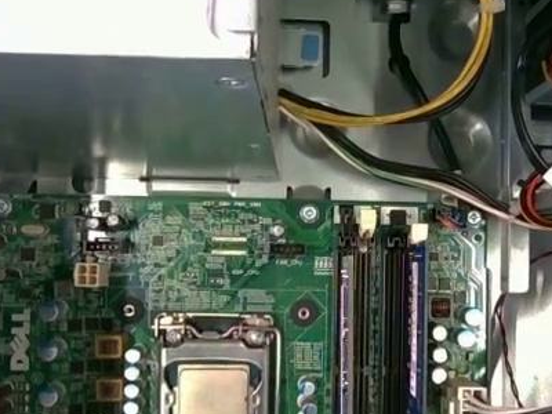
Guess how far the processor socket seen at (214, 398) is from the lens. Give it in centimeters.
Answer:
About 22.7 centimeters
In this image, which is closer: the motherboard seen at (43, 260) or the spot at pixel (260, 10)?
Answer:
The spot at pixel (260, 10)
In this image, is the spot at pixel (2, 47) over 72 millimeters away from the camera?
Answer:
Yes
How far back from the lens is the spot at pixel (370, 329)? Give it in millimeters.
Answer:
About 228 millimeters
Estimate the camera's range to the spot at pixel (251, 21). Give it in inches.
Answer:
About 4.0 inches
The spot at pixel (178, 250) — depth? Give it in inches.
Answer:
About 9.4 inches
